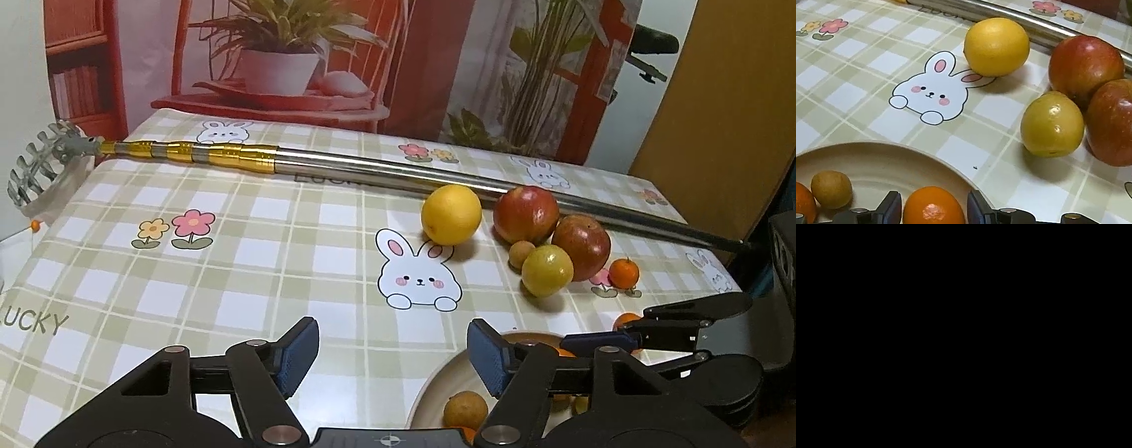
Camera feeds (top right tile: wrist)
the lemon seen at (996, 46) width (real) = 61 millimeters
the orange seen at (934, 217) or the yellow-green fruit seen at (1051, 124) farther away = The yellow-green fruit
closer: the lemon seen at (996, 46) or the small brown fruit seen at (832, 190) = The small brown fruit
